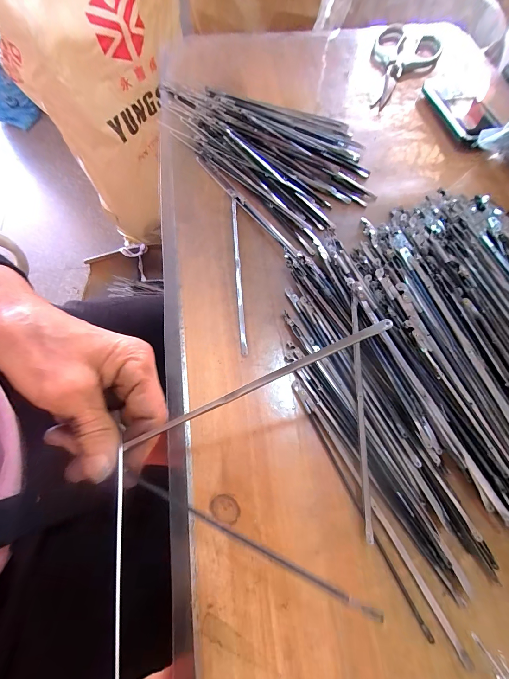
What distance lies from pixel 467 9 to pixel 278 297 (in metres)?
0.830

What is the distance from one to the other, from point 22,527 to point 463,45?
32.10 inches

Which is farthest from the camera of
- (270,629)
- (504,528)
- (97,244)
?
(97,244)

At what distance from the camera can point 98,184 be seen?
768 millimetres

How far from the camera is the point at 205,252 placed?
11.14 inches

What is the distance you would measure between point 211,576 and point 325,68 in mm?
597

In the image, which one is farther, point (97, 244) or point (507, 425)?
point (97, 244)

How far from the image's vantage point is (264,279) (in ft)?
0.903

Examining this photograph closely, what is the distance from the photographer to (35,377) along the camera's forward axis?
0.157m

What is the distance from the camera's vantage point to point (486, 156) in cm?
34.9

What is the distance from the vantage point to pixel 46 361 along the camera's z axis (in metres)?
0.160

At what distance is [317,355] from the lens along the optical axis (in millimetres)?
151

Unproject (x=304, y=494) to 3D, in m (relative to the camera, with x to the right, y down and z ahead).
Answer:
(0.036, 0.109, 0.205)

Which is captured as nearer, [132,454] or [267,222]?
[132,454]

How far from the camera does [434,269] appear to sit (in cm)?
23.0

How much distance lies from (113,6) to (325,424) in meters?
0.863

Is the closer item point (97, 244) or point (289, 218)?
point (289, 218)

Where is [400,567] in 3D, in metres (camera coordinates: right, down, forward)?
(0.093, 0.145, 0.184)

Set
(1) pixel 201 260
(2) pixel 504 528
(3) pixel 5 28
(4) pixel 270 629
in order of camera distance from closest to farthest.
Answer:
(4) pixel 270 629
(2) pixel 504 528
(1) pixel 201 260
(3) pixel 5 28

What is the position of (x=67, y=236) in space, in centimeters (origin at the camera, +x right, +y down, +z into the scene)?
(-73.3, -40.2, 113.7)

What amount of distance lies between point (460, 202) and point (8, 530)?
0.468 m

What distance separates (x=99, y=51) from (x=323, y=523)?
34.70 inches

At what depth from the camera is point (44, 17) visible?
0.513 m
